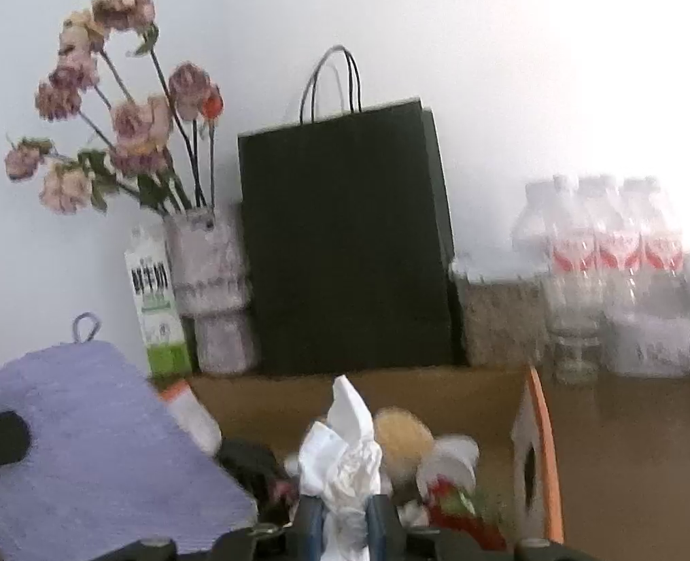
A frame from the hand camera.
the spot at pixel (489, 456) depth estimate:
0.39 metres
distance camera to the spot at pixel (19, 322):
1.01 metres
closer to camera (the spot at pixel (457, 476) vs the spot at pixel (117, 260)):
The spot at pixel (457, 476)
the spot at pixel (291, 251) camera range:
0.64 metres
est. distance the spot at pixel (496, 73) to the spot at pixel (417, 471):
0.53 metres
